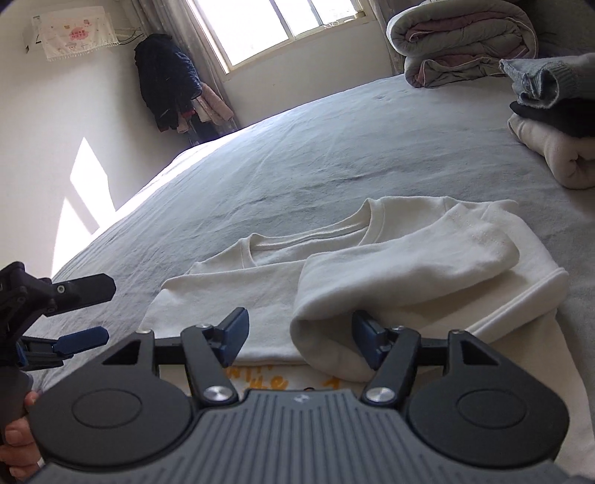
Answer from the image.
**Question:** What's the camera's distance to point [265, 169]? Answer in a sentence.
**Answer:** That's 0.555 m.

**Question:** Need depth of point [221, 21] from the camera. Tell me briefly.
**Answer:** 1.915 m.

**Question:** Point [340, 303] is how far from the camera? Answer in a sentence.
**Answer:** The camera is 0.129 m from point [340, 303].

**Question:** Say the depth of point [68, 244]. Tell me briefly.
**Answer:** 1.351 m or so.

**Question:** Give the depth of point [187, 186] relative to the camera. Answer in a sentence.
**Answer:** The camera is 0.807 m from point [187, 186].

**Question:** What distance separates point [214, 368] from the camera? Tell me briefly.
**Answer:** 0.067 m, roughly.

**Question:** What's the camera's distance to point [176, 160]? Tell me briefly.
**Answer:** About 1.564 m.

